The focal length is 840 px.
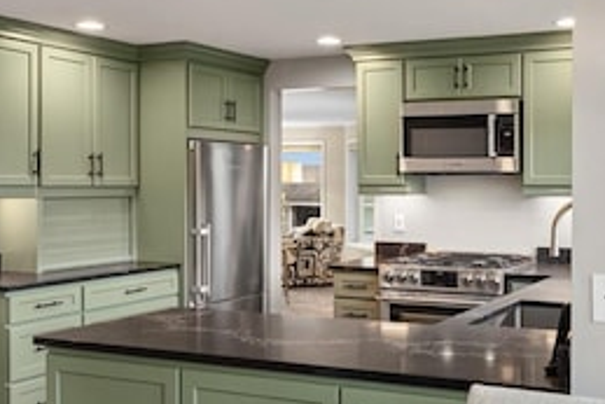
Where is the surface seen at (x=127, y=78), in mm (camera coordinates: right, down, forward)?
(-1067, -771, 5600)

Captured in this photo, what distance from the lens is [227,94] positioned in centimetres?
578

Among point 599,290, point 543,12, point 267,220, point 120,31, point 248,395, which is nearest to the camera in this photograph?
point 599,290

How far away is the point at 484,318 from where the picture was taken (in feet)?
11.2

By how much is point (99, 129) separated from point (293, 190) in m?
7.66

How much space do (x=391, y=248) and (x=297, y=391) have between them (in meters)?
3.41

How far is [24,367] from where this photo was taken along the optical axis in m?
4.61

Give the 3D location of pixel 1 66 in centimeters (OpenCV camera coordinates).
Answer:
(-156, -71, 485)

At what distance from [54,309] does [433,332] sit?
8.60 feet

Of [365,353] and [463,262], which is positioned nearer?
[365,353]

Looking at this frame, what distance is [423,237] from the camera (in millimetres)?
5670

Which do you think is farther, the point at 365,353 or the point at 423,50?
the point at 423,50

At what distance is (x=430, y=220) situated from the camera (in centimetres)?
564

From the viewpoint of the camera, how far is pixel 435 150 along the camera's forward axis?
513 centimetres

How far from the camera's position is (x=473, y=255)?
5401 millimetres

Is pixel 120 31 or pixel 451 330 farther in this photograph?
pixel 120 31

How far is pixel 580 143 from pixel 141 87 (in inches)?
158

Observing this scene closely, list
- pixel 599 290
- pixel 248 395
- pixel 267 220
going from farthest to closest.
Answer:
pixel 267 220
pixel 248 395
pixel 599 290

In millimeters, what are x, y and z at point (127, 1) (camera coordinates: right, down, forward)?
(-815, -962, 4302)

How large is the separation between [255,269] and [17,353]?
5.92 ft

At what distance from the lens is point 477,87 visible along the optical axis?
5006 millimetres

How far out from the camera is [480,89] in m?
4.99

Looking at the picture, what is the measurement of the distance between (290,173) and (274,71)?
702cm
